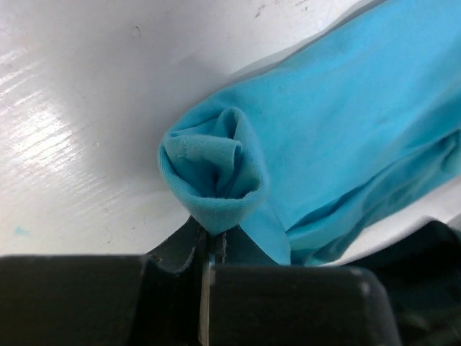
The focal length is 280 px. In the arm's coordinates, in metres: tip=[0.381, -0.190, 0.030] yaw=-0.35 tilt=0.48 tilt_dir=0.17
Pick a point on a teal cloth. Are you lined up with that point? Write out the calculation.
Teal cloth: pixel (314, 148)
Where the gripper would land: (207, 190)
Error right in the image ≈ 0.067 m
Error up in the image ≈ 0.015 m
Image right, in the arm's axes = (cos(yaw), sin(yaw)) = (cos(-0.35), sin(-0.35)) = (0.939, -0.343)
Image up, in the arm's axes = (-sin(yaw), cos(yaw)) = (0.343, 0.939)
Move = error right * image right + error up * image up = 0.067 * (0.939, -0.343) + 0.015 * (0.343, 0.939) = (0.068, -0.009) m
New position = tip + move = (0.381, -0.190) + (0.068, -0.009) = (0.449, -0.199) m
Length of the move = sqrt(0.068^2 + (-0.009)^2) = 0.069 m
Lined up (within 0.02 m)? 0.069 >= 0.02, so no
